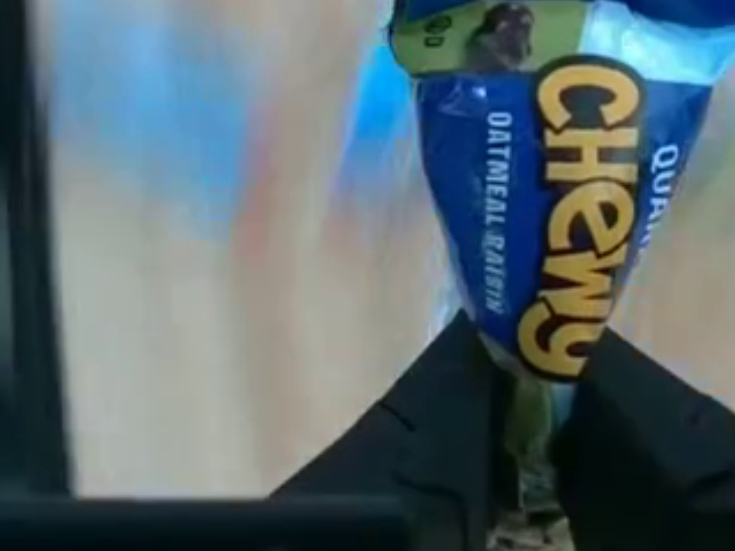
Going straight from the blue Chewy bar near (x=565, y=153) to the spot at (x=634, y=381) covers 2.6 centimeters.
Measured from the camera, the blue Chewy bar near (x=565, y=153) is 7.0 centimeters away.
Given the spot at (x=132, y=31) and the spot at (x=699, y=381), the farther one from the lens is the spot at (x=132, y=31).
The spot at (x=385, y=231) and the spot at (x=247, y=342) are 6.4 centimeters apart.
The spot at (x=586, y=321) appears at a camera distance of 7.5 centimeters.
Straight-line distance, the spot at (x=475, y=503) to the spot at (x=699, y=381): 18.0 centimeters.
